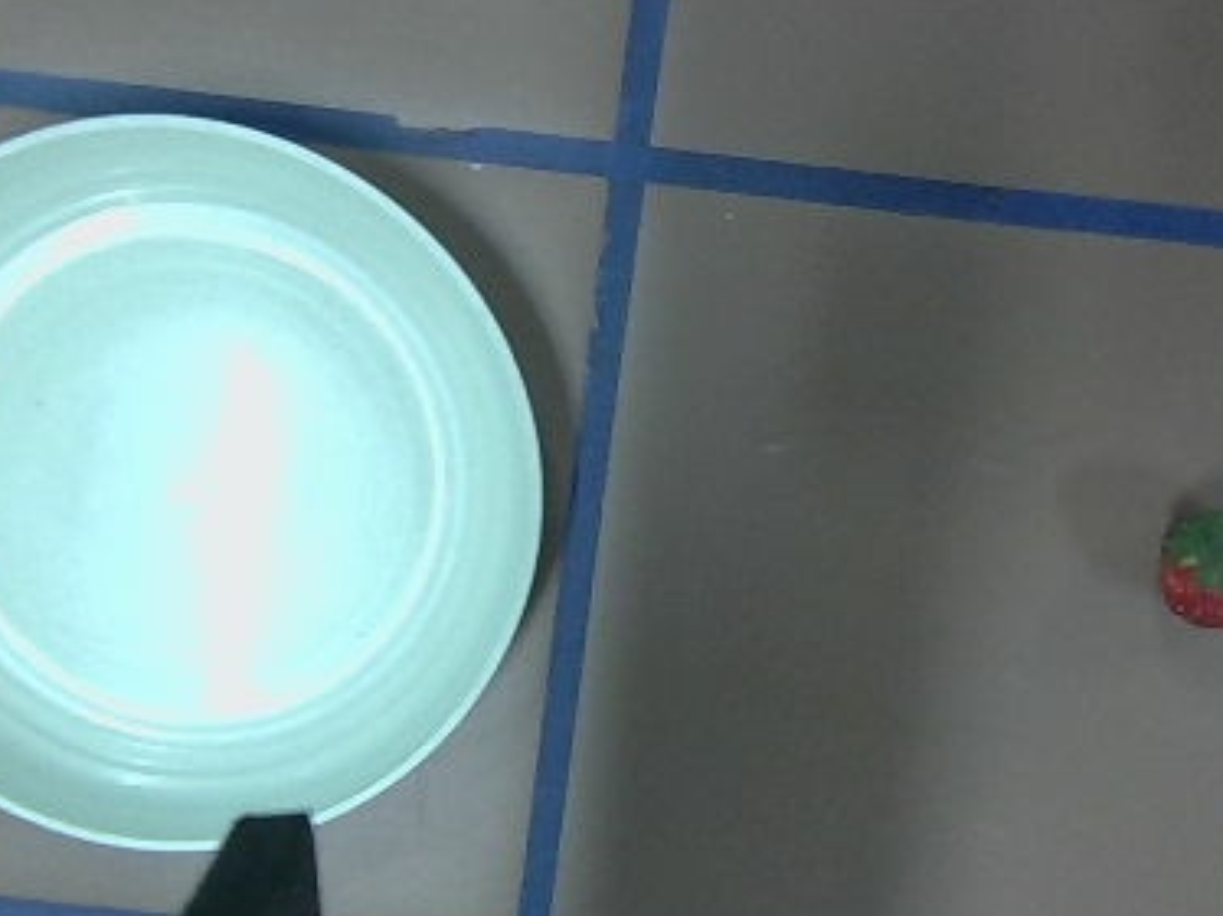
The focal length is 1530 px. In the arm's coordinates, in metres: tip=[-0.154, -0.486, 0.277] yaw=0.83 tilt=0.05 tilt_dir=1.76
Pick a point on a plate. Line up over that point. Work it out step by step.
Plate: at (168, 466)
Going straight down, the gripper lands at: (697, 454)
Offset right in the image: about -0.147 m
Offset up in the image: about 0.001 m
Image right, in the arm's axes = (cos(yaw), sin(yaw)) = (cos(0.83), sin(0.83)) = (0.675, 0.738)
Image up, in the arm's axes = (-sin(yaw), cos(yaw)) = (-0.738, 0.675)
Move = offset right * image right + offset up * image up = -0.147 * (0.675, 0.738) + 0.001 * (-0.738, 0.675) = (-0.100, -0.108) m
Target = tip + move = (-0.154, -0.486) + (-0.100, -0.108) = (-0.254, -0.594) m
Distance to move = sqrt((-0.100)^2 + (-0.108)^2) = 0.147 m
Already lined up (within 0.02 m)? 0.147 >= 0.02, so no
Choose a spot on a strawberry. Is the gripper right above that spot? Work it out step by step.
Strawberry: at (1221, 574)
Going straight down, the gripper lands at: (697, 454)
Offset right in the image: about 0.138 m
Offset up in the image: about -0.030 m
Image right, in the arm's axes = (cos(yaw), sin(yaw)) = (cos(0.83), sin(0.83)) = (0.675, 0.738)
Image up, in the arm's axes = (-sin(yaw), cos(yaw)) = (-0.738, 0.675)
Move = offset right * image right + offset up * image up = 0.138 * (0.675, 0.738) + (-0.030) * (-0.738, 0.675) = (0.115, 0.082) m
Target = tip + move = (-0.154, -0.486) + (0.115, 0.082) = (-0.039, -0.404) m
Distance to move = sqrt(0.115^2 + 0.082^2) = 0.141 m
Lined up (within 0.02 m)? 0.141 >= 0.02, so no
